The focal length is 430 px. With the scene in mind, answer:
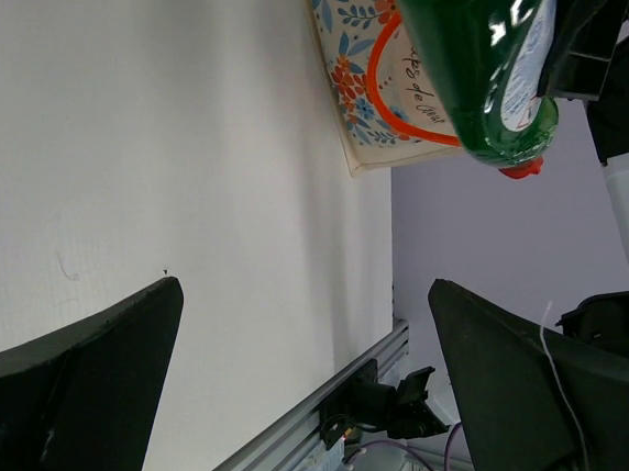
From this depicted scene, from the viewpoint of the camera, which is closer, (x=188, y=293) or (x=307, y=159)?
(x=188, y=293)

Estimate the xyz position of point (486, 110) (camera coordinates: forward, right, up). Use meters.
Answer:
(0.206, 0.083, 0.061)

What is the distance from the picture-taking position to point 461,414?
0.397 ft

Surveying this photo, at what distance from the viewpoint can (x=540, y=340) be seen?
9.0 centimetres

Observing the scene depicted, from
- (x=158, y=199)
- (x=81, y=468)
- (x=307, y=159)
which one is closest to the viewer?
(x=81, y=468)

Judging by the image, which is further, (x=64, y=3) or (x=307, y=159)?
(x=307, y=159)

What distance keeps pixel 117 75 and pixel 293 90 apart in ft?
0.812

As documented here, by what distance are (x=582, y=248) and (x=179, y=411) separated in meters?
0.731

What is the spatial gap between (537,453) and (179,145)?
34.2 centimetres

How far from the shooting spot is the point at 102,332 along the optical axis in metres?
0.094

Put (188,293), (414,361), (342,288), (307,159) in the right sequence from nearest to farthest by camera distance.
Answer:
(188,293) → (307,159) → (342,288) → (414,361)

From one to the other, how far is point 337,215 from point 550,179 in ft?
1.417

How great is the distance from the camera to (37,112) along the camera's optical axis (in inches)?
10.25

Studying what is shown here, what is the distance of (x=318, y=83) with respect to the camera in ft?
1.880

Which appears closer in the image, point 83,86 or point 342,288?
point 83,86

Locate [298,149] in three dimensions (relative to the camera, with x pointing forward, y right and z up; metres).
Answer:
(0.530, -0.020, 0.106)

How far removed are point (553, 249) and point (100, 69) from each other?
2.571 feet

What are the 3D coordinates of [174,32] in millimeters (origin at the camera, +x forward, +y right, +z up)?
(353, -117, 170)

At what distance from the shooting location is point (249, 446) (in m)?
0.458

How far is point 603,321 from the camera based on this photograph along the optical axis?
44.7 cm

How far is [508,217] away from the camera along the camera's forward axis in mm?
819

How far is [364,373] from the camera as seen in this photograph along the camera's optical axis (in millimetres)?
702

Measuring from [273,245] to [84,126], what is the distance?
0.244 metres
